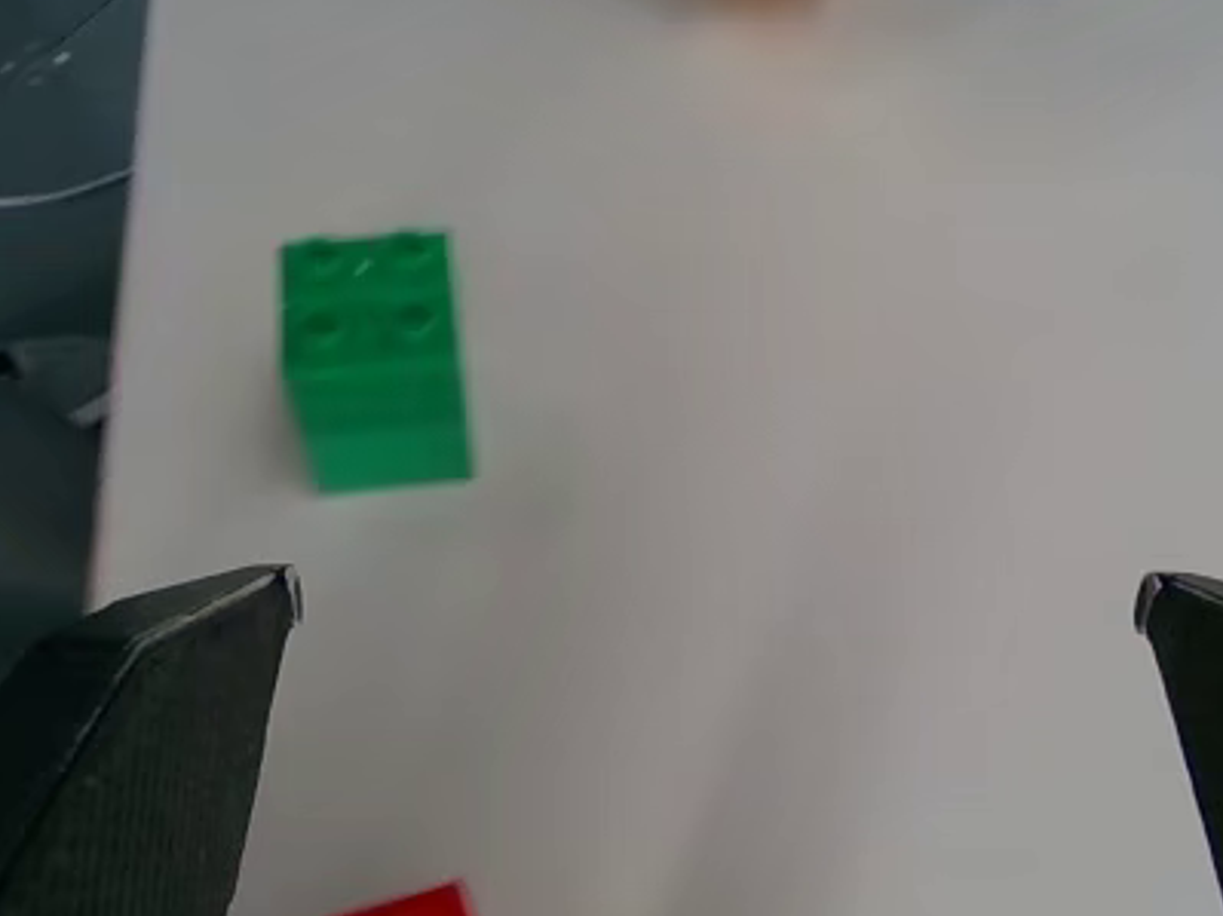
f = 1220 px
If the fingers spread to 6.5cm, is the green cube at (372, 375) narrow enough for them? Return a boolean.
true

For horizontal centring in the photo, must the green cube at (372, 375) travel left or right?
right

